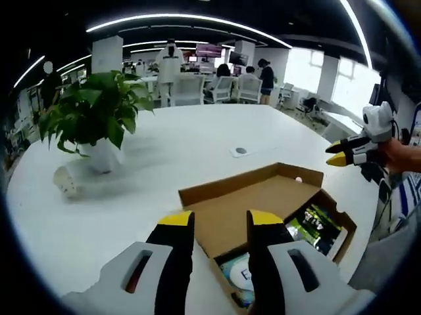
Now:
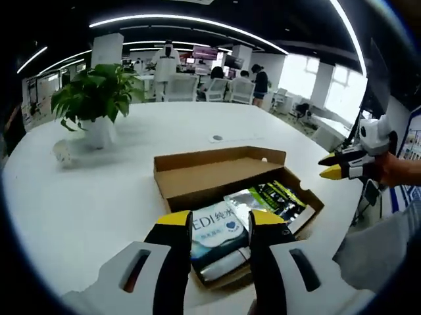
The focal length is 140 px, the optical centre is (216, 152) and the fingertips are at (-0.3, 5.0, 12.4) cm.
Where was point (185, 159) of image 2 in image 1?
[212, 188]
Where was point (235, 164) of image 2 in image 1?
[265, 186]
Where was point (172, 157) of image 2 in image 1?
[197, 189]
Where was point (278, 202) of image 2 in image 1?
[318, 230]
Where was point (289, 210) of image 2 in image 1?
[328, 237]
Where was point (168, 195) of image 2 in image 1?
[215, 253]
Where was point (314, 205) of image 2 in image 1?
[347, 227]
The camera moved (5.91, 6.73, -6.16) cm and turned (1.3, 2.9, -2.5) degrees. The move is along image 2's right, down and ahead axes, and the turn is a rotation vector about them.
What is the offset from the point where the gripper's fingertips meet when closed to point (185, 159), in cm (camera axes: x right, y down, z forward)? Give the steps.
Same point in image 1: (212, 188)
Lens distortion: small
Without the rotation = (212, 188) rotated by (-1.3, -2.9, 2.5) degrees = (203, 191)
Shift in y = 191 - 159 = 32 px
Pixels from centre = 191 - 152 = 39 px
Depth = (focal length × move down - pixels from centre × move ahead) / shift = (140 × 6.73 - 39 × (-6.16)) / 32 = (942.2 - (-240.24)) / 32 = 1182.44 / 32 = 37.0 cm
Right of the camera = (x - centre x) × depth / focal length = (185 - 216) × 37.0 / 140 = -8.2 cm
Down from the camera = (y - centre y) × depth / focal length = (159 - 152) × 37.0 / 140 = 1.9 cm
Offset = (right, down, depth) - fingertips = (-8.2, 1.9, 37.0) - (-0.3, 5.0, 12.4) = (-7.9, -3.1, 24.6) cm
Between the fingers? no
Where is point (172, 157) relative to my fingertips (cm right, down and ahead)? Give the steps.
Same point in image 1: (197, 189)
Lens distortion: small
Without the rotation = (197, 189) rotated by (-1.3, -2.9, 2.5) degrees = (188, 192)
Shift in y = 192 - 157 = 35 px
Pixels from centre = 192 - 152 = 40 px
Depth = (focal length × move down - pixels from centre × move ahead) / shift = (140 × 6.73 - 40 × (-6.16)) / 35 = (942.2 - (-246.4)) / 35 = 1188.6 / 35 = 34.0 cm
Right of the camera ≈ -11.3 cm
Down from the camera ≈ 1.3 cm
Offset = (right, down, depth) - fingertips = (-11.3, 1.3, 34.0) - (-0.3, 5.0, 12.4) = (-11.0, -3.7, 21.6) cm
Between the fingers? no
